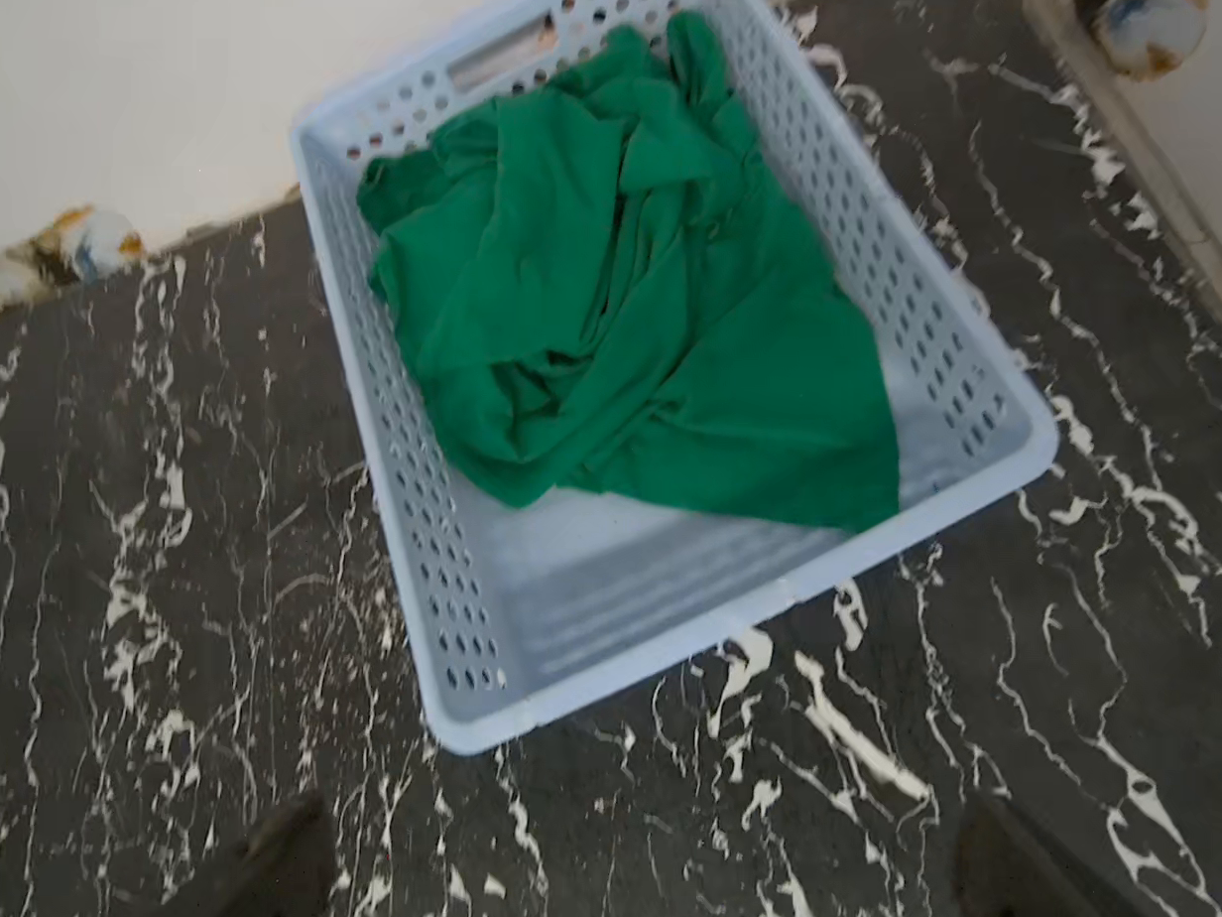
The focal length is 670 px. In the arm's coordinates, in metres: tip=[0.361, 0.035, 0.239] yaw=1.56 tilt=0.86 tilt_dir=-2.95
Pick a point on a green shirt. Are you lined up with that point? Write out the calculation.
Green shirt: at (628, 291)
Where the gripper would land if it went straight down: (761, 767)
Offset right in the image ≈ -0.057 m
Offset up in the image ≈ 0.223 m
Image right, in the arm's axes = (cos(yaw), sin(yaw)) = (cos(1.56), sin(1.56)) = (0.011, 1.000)
Image up, in the arm's axes = (-sin(yaw), cos(yaw)) = (-1.000, 0.011)
Move = offset right · image right + offset up · image up = -0.057 · (0.011, 1.000) + 0.223 · (-1.000, 0.011) = (-0.224, -0.055) m
New position = tip + move = (0.361, 0.035) + (-0.224, -0.055) = (0.137, -0.020) m
Distance to move = √((-0.224)² + (-0.055)²) = 0.231 m
Lined up (within 0.02 m)? 0.231 ≥ 0.02, so no
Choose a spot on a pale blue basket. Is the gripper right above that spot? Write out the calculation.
Pale blue basket: at (348, 280)
Where the gripper would land if it went straight down: (761, 767)
Offset right in the image ≈ -0.196 m
Offset up in the image ≈ 0.218 m
Image right, in the arm's axes = (cos(yaw), sin(yaw)) = (cos(1.56), sin(1.56)) = (0.011, 1.000)
Image up, in the arm's axes = (-sin(yaw), cos(yaw)) = (-1.000, 0.011)
Move = offset right · image right + offset up · image up = -0.196 · (0.011, 1.000) + 0.218 · (-1.000, 0.011) = (-0.220, -0.194) m
New position = tip + move = (0.361, 0.035) + (-0.220, -0.194) = (0.141, -0.159) m
Distance to move = √((-0.220)² + (-0.194)²) = 0.293 m
Lined up (within 0.02 m)? 0.293 ≥ 0.02, so no
